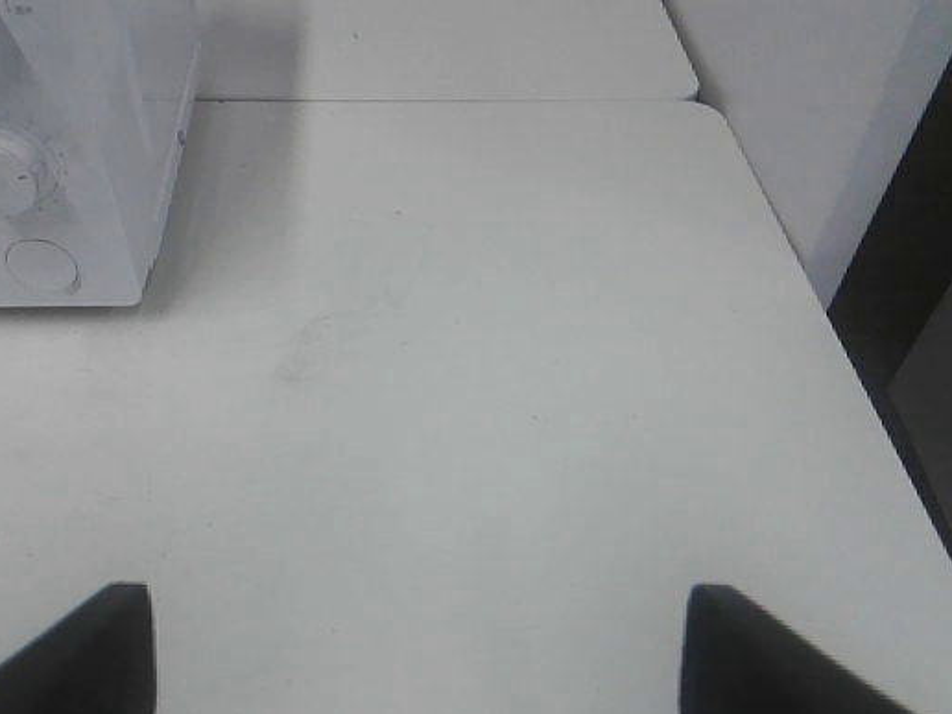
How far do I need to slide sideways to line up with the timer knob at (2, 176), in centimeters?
Around 18.7 cm to the left.
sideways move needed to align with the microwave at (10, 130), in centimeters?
Best guess: 18.4 cm to the left.
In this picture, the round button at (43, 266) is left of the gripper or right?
Confirmed: left.
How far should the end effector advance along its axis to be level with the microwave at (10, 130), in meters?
0.351 m along the approach axis.
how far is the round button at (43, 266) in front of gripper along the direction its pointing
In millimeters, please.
Still 387 mm.
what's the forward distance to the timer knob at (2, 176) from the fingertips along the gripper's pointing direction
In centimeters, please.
That'd be 34.2 cm.
